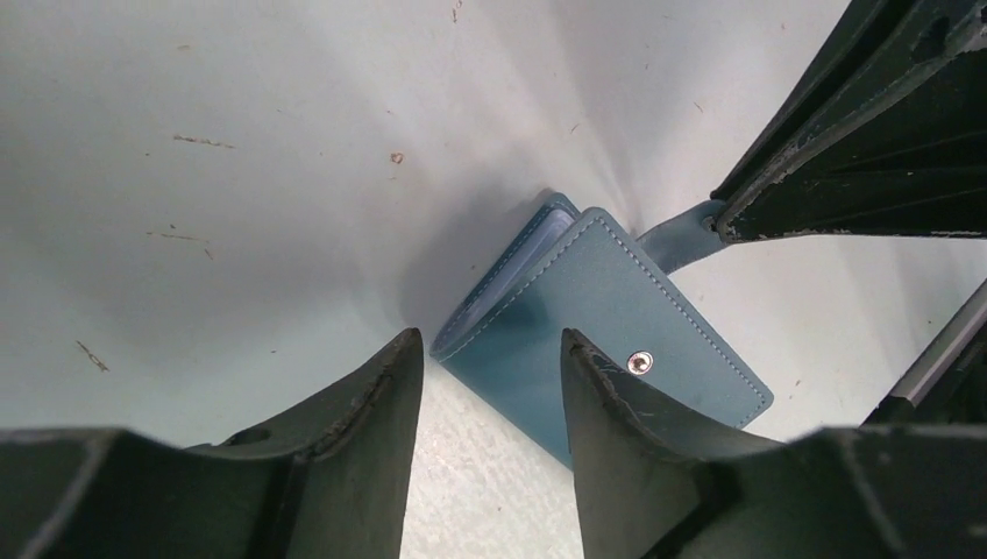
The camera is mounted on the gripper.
Q: For the next grasp on the card holder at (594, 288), shift left or shift right?
A: right
Q: What is the depth value of the card holder?
A: 15.7 cm
